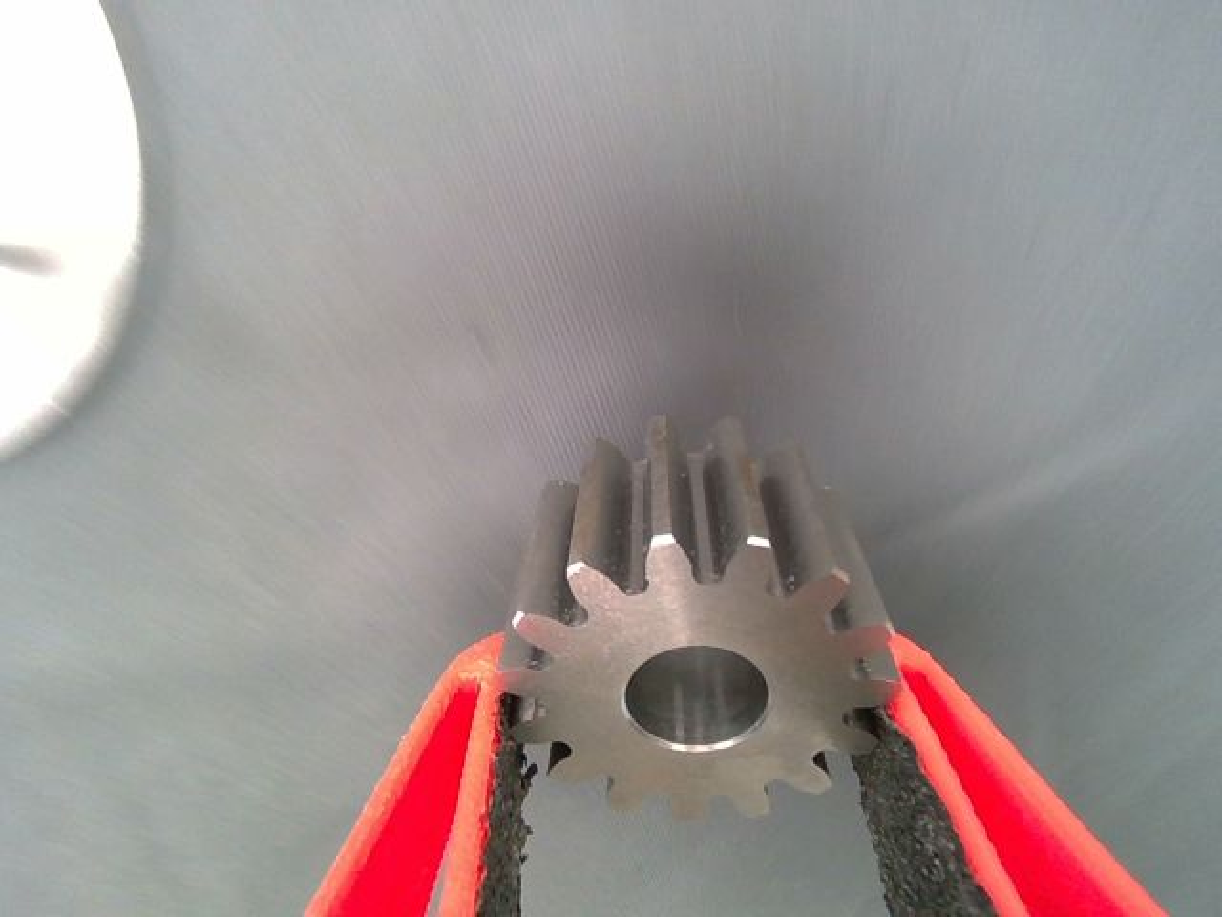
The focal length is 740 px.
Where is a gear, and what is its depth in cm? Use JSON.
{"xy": [701, 629], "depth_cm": 7.2}
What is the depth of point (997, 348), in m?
0.14
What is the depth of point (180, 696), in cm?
16.2
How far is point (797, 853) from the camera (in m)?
0.19
